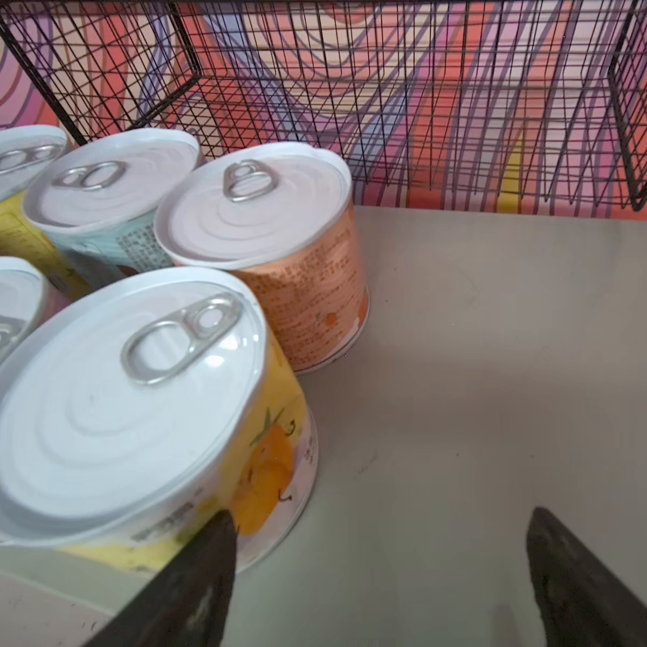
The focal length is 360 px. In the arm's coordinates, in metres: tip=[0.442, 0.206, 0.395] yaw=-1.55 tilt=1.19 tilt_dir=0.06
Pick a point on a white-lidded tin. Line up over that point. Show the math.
White-lidded tin: pixel (142, 405)
Spot straight below the gripper: (380, 555)
Error right in the picture ≈ -0.054 m
Error up in the picture ≈ 0.021 m
Picture right, in the arm's axes = (cos(yaw), sin(yaw)) = (cos(-1.55), sin(-1.55)) = (0.021, -1.000)
Picture up, in the arm's axes = (-sin(yaw), cos(yaw)) = (1.000, 0.021)
Move = error right × picture right + error up × picture up = -0.054 × (0.021, -1.000) + 0.021 × (1.000, 0.021) = (0.020, 0.054) m
New position = tip + move = (0.442, 0.206) + (0.020, 0.054) = (0.462, 0.260) m
Length of the move = √(0.020² + 0.054²) = 0.058 m
Already lined up (within 0.02 m)? 0.058 ≥ 0.02, so no
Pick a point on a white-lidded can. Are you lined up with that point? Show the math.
White-lidded can: pixel (92, 198)
Spot straight below the gripper: (380, 555)
Error right in the picture ≈ -0.117 m
Error up in the picture ≈ 0.116 m
Picture right, in the arm's axes = (cos(yaw), sin(yaw)) = (cos(-1.55), sin(-1.55)) = (0.021, -1.000)
Picture up, in the arm's axes = (-sin(yaw), cos(yaw)) = (1.000, 0.021)
Move = error right × picture right + error up × picture up = -0.117 × (0.021, -1.000) + 0.116 × (1.000, 0.021) = (0.114, 0.119) m
New position = tip + move = (0.442, 0.206) + (0.114, 0.119) = (0.556, 0.325) m
Length of the move = √(0.114² + 0.119²) = 0.165 m
Lined up (within 0.02 m)? 0.165 ≥ 0.02, so no
